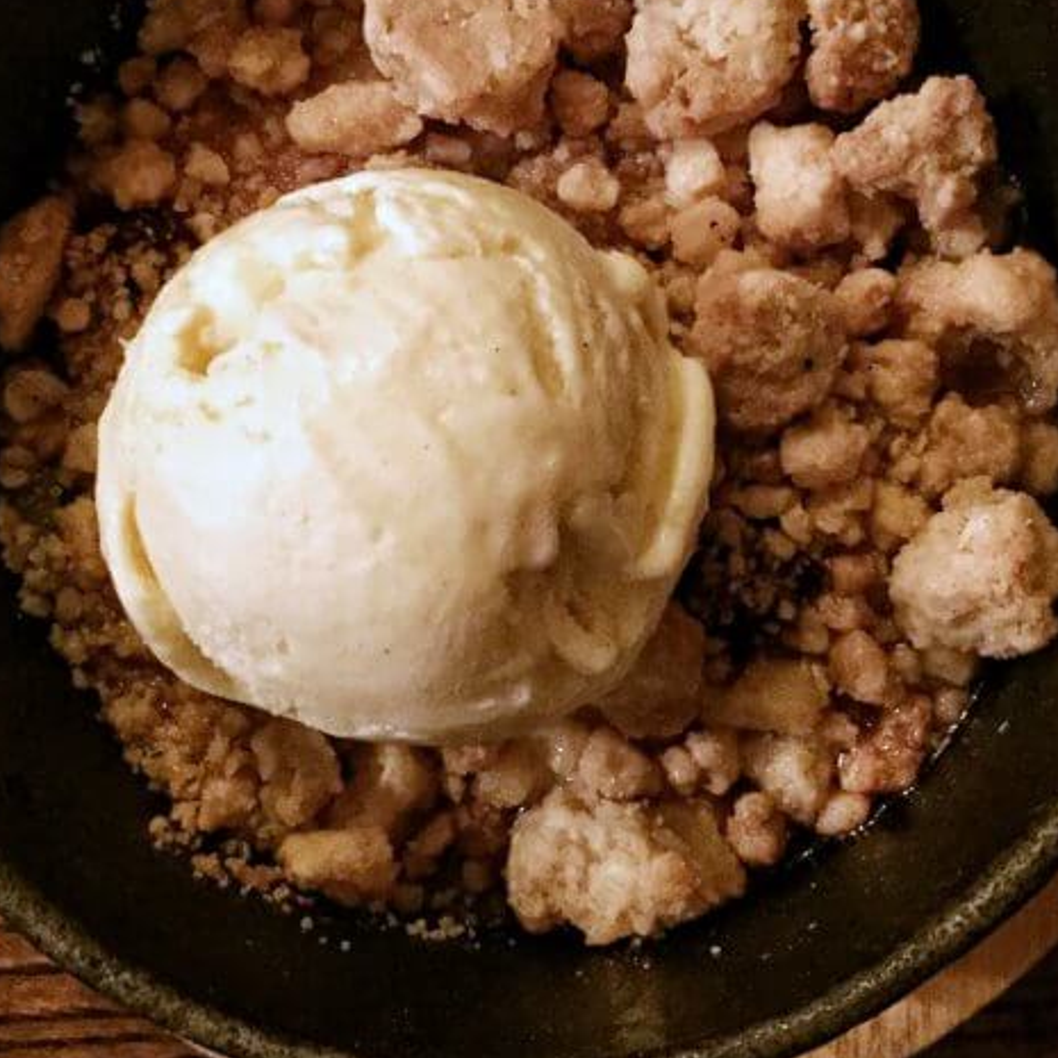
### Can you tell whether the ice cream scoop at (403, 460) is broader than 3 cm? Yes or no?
Yes

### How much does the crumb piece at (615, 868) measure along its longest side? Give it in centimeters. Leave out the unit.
2.4

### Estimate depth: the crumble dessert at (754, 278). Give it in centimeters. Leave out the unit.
26.1

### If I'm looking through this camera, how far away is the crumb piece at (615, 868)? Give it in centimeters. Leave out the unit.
26.4

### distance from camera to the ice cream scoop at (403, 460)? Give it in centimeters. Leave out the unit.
24.5

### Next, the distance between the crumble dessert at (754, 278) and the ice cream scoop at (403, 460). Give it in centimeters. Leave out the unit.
4.2

